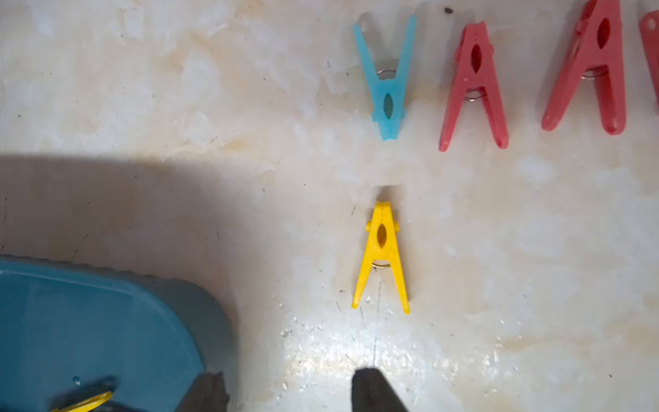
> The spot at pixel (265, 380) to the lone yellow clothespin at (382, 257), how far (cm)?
The distance separating the spot at pixel (265, 380) and the lone yellow clothespin at (382, 257) is roughly 10.5 centimeters.
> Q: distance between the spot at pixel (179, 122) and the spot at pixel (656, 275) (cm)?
The distance separating the spot at pixel (179, 122) and the spot at pixel (656, 275) is roughly 25.5 centimeters.
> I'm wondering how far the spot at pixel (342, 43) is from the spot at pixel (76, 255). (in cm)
The segment joining the spot at pixel (76, 255) and the spot at pixel (342, 43) has a length of 21.1 centimeters.
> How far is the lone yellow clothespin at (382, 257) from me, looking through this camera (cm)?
Looking through the camera, the lone yellow clothespin at (382, 257) is about 19.7 centimeters away.
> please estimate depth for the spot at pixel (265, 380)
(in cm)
The spot at pixel (265, 380) is at a depth of 22.8 centimeters.
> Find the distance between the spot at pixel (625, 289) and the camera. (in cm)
From the lens, the spot at pixel (625, 289) is about 20.1 centimeters away.
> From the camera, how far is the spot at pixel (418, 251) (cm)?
As far as I can tell, the spot at pixel (418, 251) is 20.7 centimeters from the camera.
